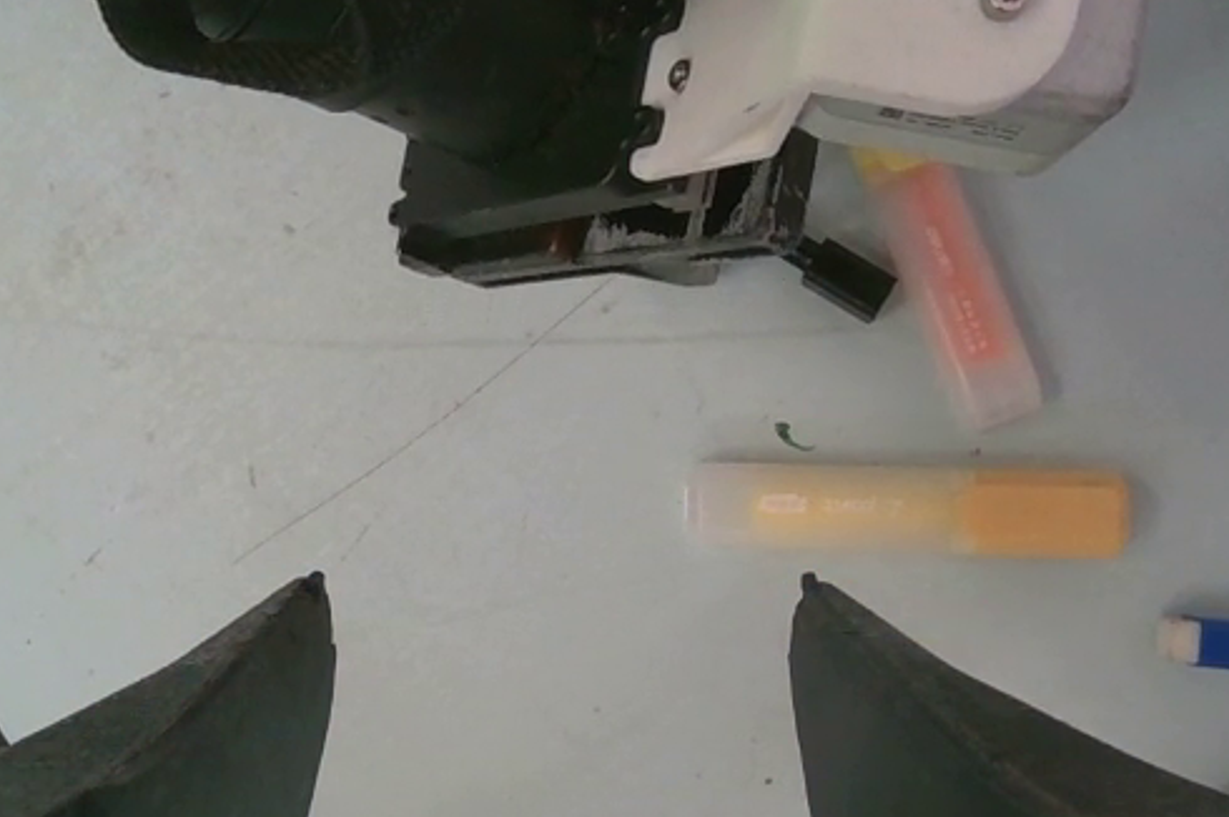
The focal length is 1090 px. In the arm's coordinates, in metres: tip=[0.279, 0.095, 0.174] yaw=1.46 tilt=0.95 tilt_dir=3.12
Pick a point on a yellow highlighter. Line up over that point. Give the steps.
Yellow highlighter: pixel (994, 515)
Where the gripper would land: (634, 566)
Offset right in the picture ≈ 0.096 m
Offset up in the picture ≈ 0.015 m
Picture right, in the arm's axes = (cos(yaw), sin(yaw)) = (cos(1.46), sin(1.46)) = (0.111, 0.994)
Picture up, in the arm's axes = (-sin(yaw), cos(yaw)) = (-0.994, 0.111)
Move = offset right × picture right + offset up × picture up = 0.096 × (0.111, 0.994) + 0.015 × (-0.994, 0.111) = (-0.004, 0.097) m
Target = tip + move = (0.279, 0.095) + (-0.004, 0.097) = (0.275, 0.192) m
Distance to move = √((-0.004)² + 0.097²) = 0.097 m
Lined up to begin with (within 0.02 m)? 0.097 ≥ 0.02, so no
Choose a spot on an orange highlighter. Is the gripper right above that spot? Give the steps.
Orange highlighter: pixel (934, 239)
Where the gripper would land: (634, 566)
Offset right in the picture ≈ 0.083 m
Offset up in the picture ≈ 0.089 m
Picture right, in the arm's axes = (cos(yaw), sin(yaw)) = (cos(1.46), sin(1.46)) = (0.111, 0.994)
Picture up, in the arm's axes = (-sin(yaw), cos(yaw)) = (-0.994, 0.111)
Move = offset right × picture right + offset up × picture up = 0.083 × (0.111, 0.994) + 0.089 × (-0.994, 0.111) = (-0.079, 0.092) m
Target = tip + move = (0.279, 0.095) + (-0.079, 0.092) = (0.200, 0.187) m
Distance to move = √((-0.079)² + 0.092²) = 0.121 m
Lined up (within 0.02 m)? 0.121 ≥ 0.02, so no
